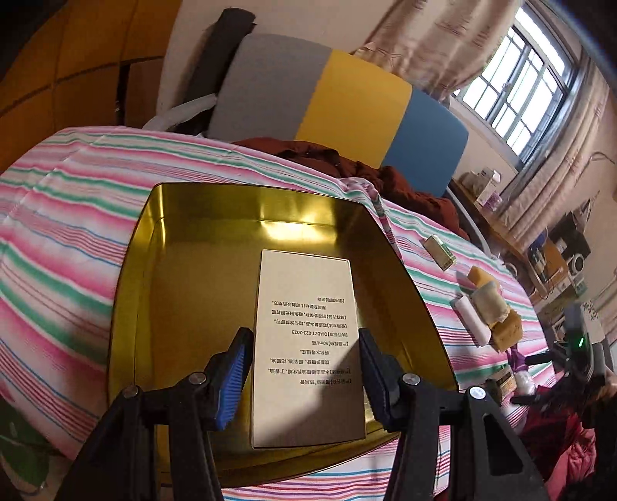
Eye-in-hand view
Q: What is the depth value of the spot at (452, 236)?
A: 536 mm.
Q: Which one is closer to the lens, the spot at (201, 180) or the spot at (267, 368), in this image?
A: The spot at (267, 368).
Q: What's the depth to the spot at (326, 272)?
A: 126 mm.
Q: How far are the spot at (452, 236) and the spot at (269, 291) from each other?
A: 597 mm.
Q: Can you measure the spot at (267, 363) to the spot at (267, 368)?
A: 2 mm.
